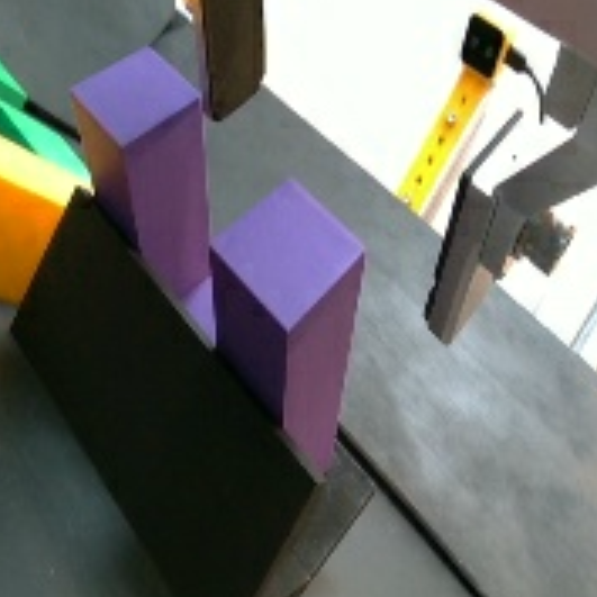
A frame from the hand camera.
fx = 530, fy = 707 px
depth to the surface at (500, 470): 37.7 centimeters
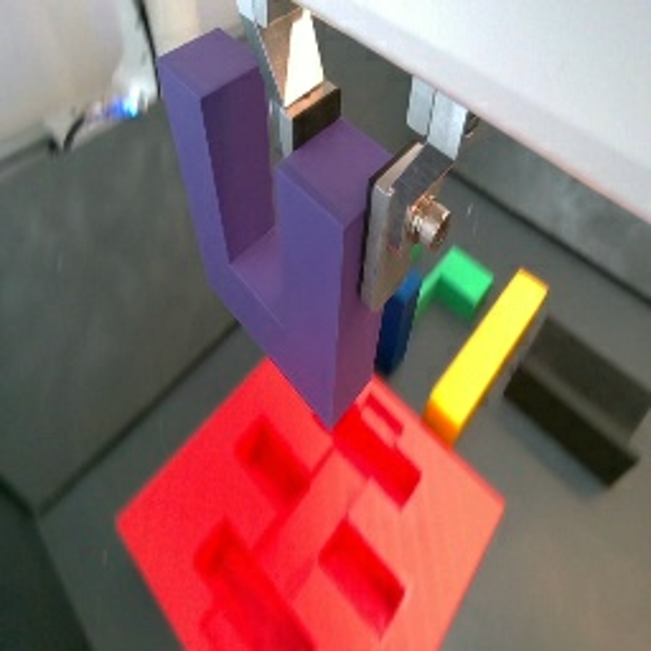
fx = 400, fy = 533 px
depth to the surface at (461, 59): 7.1 centimeters
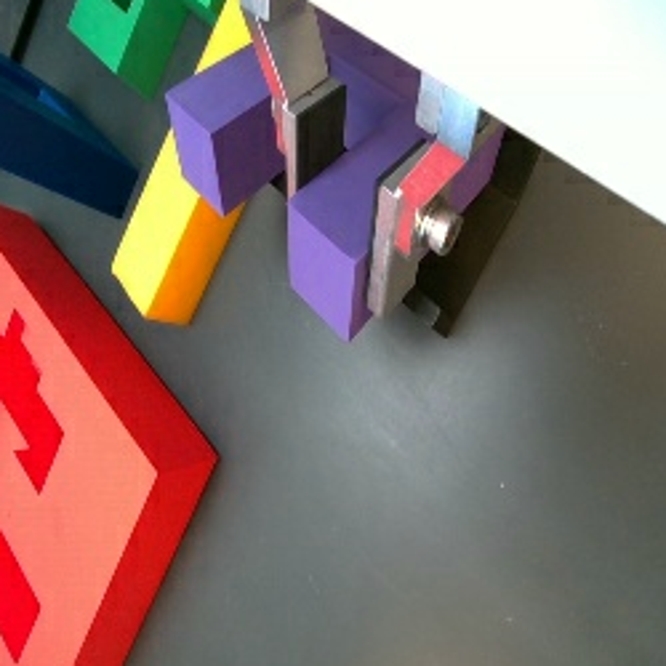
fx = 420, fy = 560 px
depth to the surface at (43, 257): 29.0 centimeters
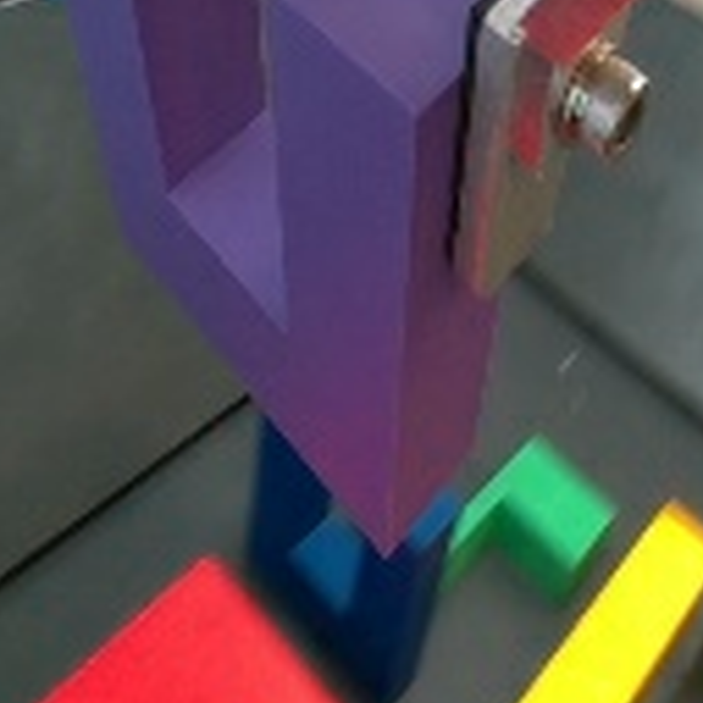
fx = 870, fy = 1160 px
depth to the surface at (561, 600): 49.3 centimeters
